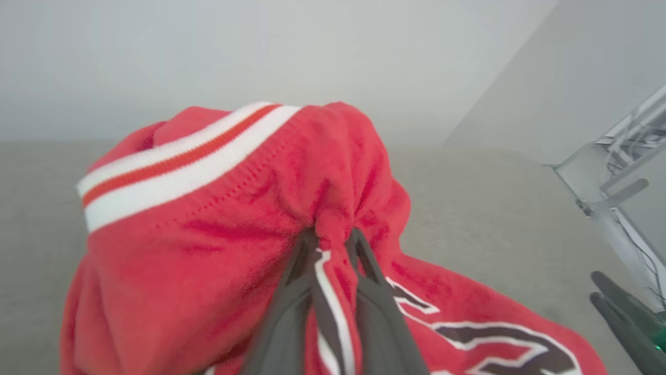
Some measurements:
what depth is the point at <267, 41> at
In cm, please. Return JSON. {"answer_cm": 46.6}
What is the depth value of the point at <300, 92>, in cm? Return JSON. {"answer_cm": 55.5}
In terms of distance to the camera, which is greater: the point at <55, 148> or the point at <409, 23>? Return JSON. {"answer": "point at <409, 23>"}
Depth check: which is nearer the camera, the point at <62, 0> or the point at <503, 53>? Return JSON. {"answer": "point at <62, 0>"}
What is the depth value of the point at <259, 68>, in cm? Return JSON. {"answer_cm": 49.3}
Now find how far the point at <267, 41> is from the point at <259, 68>. In cm, please. Return JSON. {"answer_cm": 4.4}
What is the direct line distance between the point at <62, 0> and the point at <503, 53>, in cm? Return JSON. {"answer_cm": 74.8}
